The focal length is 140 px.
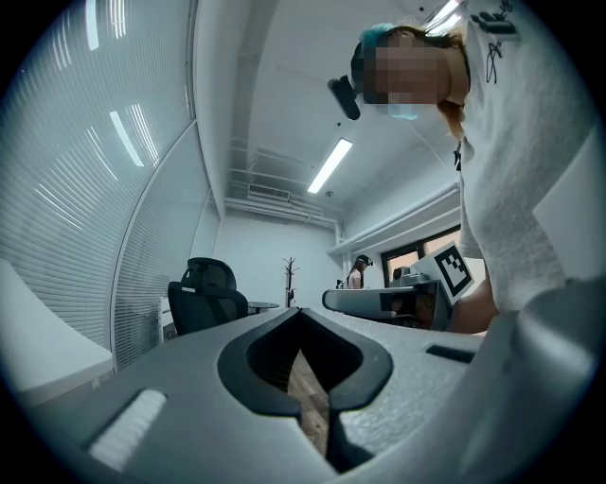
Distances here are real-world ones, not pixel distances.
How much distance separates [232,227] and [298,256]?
1.769m

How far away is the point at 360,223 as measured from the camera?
3411 mm

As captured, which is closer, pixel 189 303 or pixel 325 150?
pixel 189 303

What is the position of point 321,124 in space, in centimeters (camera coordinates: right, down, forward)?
(32.5, -189.9, 203.1)

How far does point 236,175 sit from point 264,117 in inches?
60.89

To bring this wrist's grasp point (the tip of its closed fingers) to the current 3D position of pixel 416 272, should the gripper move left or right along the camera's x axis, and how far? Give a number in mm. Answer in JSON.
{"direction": "right", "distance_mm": 147}

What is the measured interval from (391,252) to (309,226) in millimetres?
2278

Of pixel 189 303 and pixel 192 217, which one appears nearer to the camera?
pixel 189 303

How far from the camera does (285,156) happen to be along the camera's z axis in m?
2.660

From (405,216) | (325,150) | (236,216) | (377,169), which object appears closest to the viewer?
(405,216)

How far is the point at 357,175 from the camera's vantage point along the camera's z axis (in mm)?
3007

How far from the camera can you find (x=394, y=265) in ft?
9.081

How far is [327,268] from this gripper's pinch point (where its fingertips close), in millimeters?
3862

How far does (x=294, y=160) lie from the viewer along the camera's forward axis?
2.749 meters

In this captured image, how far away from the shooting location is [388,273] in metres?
2.831

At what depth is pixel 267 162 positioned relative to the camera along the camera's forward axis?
2765 mm

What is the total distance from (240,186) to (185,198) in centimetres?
220.0

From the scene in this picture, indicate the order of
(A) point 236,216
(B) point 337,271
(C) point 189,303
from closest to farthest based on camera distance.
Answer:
1. (C) point 189,303
2. (A) point 236,216
3. (B) point 337,271

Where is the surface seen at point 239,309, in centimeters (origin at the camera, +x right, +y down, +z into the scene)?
(-25.0, 28.9, 51.0)

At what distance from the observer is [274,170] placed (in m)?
2.994

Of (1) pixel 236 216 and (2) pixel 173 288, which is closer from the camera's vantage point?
(2) pixel 173 288

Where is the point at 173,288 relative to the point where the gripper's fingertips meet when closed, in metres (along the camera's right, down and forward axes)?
(-0.661, 0.210, 0.454)

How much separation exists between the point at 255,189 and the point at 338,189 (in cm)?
201.8

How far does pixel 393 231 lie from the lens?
2375mm

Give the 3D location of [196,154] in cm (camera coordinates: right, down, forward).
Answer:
(-115.0, -90.6, 122.9)

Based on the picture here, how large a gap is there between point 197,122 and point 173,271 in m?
1.516

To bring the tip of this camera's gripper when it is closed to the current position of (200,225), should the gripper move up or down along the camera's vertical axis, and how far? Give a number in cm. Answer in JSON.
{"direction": "up", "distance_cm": 22.3}
